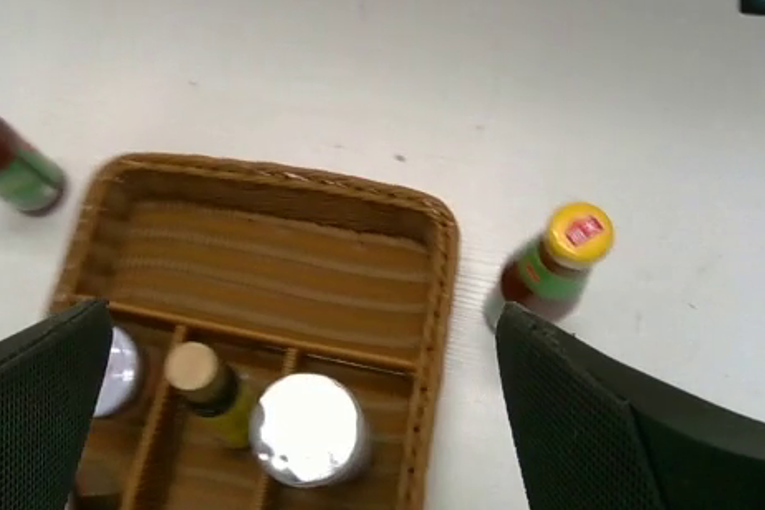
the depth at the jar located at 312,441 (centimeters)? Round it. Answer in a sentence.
The jar located at 312,441 has a depth from the camera of 34 cm.
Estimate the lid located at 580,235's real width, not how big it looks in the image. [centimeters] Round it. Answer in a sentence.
A gripper closing on the lid located at 580,235 needs an opening of about 3 cm.
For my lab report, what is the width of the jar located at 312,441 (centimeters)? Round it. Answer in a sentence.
The true width of the jar located at 312,441 is 6 cm.
